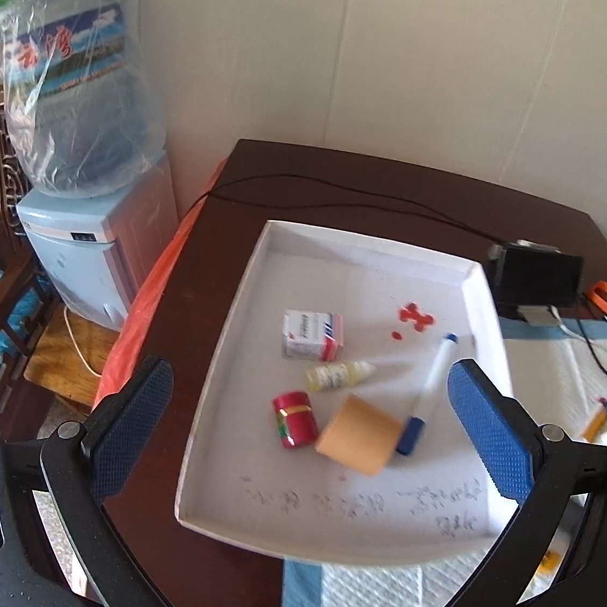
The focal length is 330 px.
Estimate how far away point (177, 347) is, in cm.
28.3
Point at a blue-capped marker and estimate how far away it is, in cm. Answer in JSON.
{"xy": [429, 388], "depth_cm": 27.0}
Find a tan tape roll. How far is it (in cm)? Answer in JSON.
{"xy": [357, 435], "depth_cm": 20.1}
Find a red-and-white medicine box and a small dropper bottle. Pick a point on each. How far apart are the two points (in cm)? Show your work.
Red-and-white medicine box: at (312, 334), depth ≈ 27.1 cm
Small dropper bottle: at (338, 375), depth ≈ 26.6 cm
Difference in the image plane ≈ 4.0 cm
Depth difference = 27.1 − 26.6 = 0.5 cm
Distance = √(difference in the image plane² + depth difference²) = √(4.0² + 0.5²) = 4.0 cm
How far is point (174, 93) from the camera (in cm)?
54.9
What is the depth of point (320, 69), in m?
0.513
